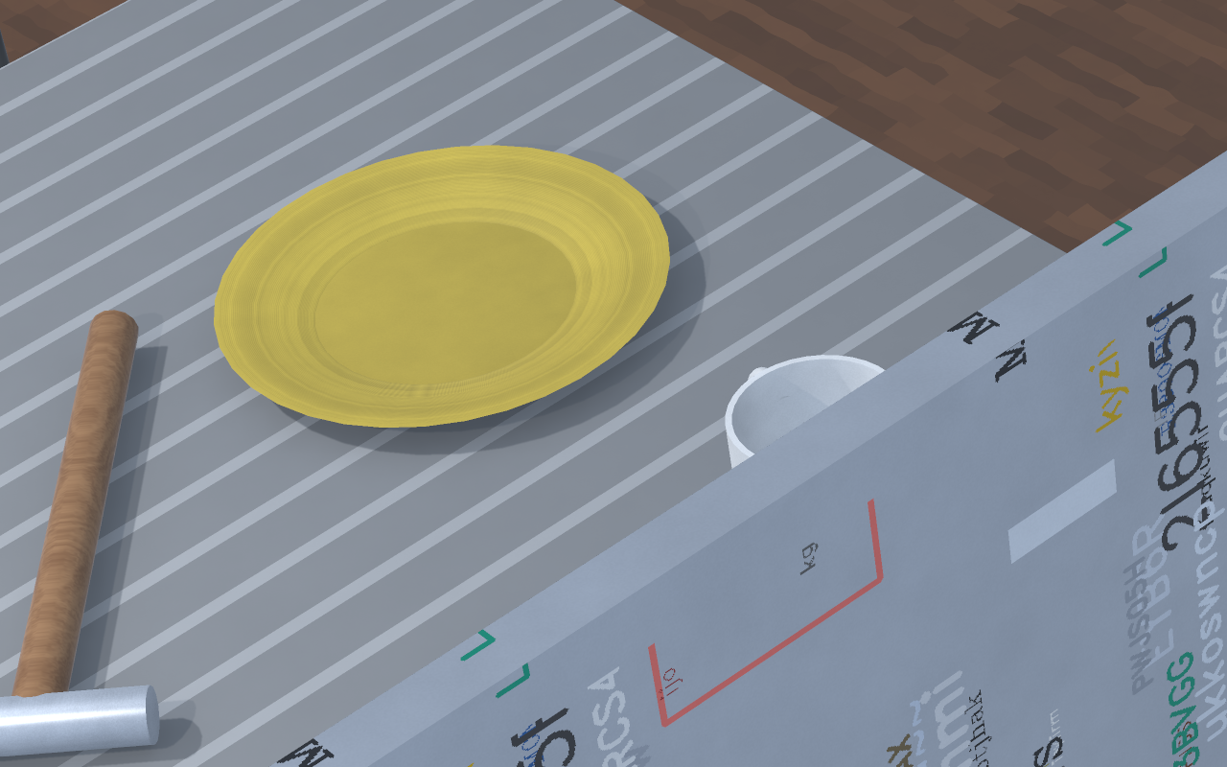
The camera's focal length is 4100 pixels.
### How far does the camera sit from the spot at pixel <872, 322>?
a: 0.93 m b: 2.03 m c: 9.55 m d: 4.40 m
b

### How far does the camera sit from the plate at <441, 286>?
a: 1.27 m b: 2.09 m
b

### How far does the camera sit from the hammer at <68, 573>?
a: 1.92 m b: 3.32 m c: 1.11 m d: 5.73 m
a

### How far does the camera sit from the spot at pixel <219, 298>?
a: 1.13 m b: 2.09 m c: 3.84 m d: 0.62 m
b

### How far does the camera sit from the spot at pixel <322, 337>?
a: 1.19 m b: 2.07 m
b

